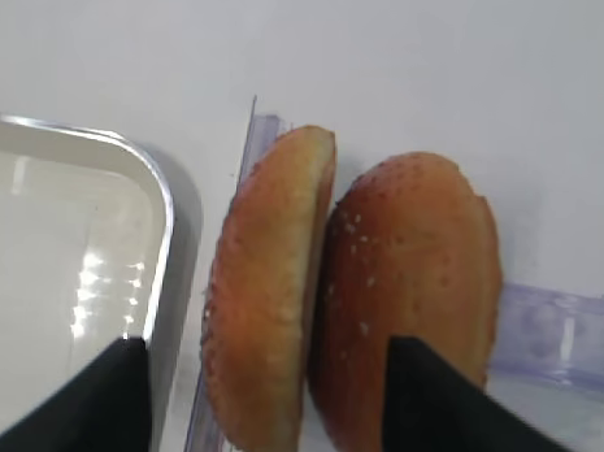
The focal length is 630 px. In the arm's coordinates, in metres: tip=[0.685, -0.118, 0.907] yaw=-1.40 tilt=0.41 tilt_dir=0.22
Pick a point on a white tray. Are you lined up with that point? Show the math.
White tray: pixel (9, 235)
Where the gripper would land: (267, 363)
Offset right in the image ≈ -0.098 m
Offset up in the image ≈ 0.032 m
Image right, in the arm's axes = (cos(yaw), sin(yaw)) = (cos(-1.40), sin(-1.40)) = (0.170, -0.985)
Image up, in the arm's axes = (-sin(yaw), cos(yaw)) = (0.985, 0.170)
Move = offset right × image right + offset up × image up = -0.098 × (0.170, -0.985) + 0.032 × (0.985, 0.170) = (0.015, 0.102) m
New position = tip + move = (0.685, -0.118) + (0.015, 0.102) = (0.700, -0.016) m
Distance to move = √(0.015² + 0.102²) = 0.103 m
Lined up (within 0.02 m)? 0.103 ≥ 0.02, so no
